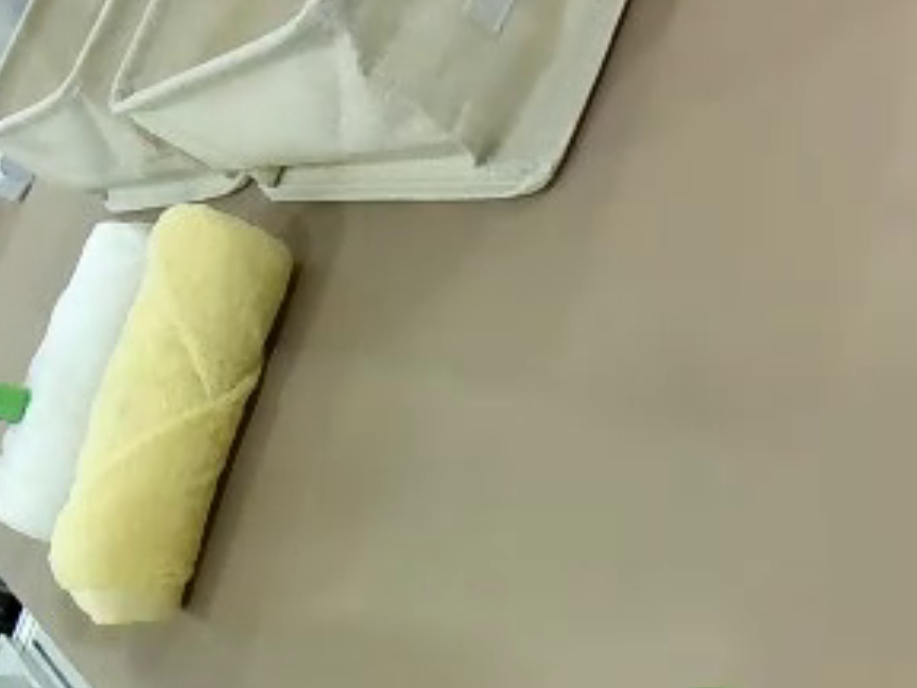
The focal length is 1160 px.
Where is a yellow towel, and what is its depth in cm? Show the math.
Location: (189, 351)
Opposite edges: (99, 618), (235, 217)
Span in pixels = √((235 - 99)² + (618 - 217)²) = 423 px
Actual span ≈ 22.1 cm
Distance from the camera = focal length × actual span / span in pixels = 1160 × 22.1 / 423 = 60.6 cm
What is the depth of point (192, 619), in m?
0.596
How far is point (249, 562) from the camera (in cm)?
56.9
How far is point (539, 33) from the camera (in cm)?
45.5
